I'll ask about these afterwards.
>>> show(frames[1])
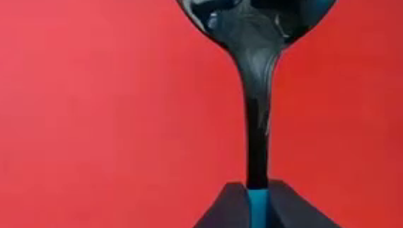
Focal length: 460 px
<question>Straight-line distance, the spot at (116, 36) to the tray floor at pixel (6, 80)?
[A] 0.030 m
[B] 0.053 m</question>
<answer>B</answer>
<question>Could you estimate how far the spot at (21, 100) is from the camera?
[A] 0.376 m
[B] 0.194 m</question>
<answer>B</answer>
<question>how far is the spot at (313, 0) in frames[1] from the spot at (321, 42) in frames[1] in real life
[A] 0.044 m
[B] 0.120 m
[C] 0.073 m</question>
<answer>C</answer>
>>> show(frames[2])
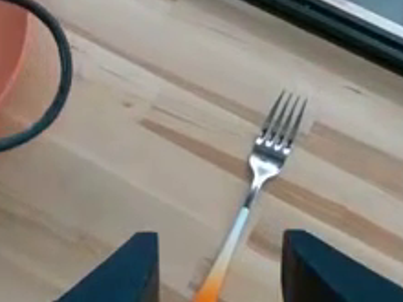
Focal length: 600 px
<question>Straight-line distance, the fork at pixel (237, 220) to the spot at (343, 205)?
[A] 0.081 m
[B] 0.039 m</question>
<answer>A</answer>
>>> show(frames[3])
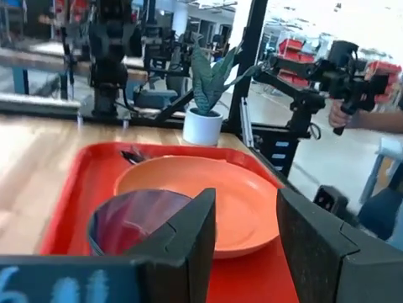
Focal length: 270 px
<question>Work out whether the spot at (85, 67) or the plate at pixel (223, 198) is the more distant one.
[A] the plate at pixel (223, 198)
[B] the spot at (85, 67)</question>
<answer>B</answer>
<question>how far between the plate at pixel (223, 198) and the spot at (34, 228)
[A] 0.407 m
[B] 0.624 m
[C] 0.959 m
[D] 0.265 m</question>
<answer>D</answer>
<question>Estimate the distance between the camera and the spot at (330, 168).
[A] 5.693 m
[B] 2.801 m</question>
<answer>B</answer>
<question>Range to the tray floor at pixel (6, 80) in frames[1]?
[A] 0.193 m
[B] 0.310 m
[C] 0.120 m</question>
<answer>A</answer>
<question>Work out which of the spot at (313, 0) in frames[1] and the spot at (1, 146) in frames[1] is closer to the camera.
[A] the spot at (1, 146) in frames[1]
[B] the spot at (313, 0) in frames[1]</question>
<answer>B</answer>
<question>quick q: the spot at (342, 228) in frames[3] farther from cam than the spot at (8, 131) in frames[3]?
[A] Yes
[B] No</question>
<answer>B</answer>
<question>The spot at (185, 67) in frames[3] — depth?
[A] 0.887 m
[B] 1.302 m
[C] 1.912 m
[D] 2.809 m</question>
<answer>C</answer>
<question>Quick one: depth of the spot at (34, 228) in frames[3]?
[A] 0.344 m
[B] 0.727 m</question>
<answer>A</answer>
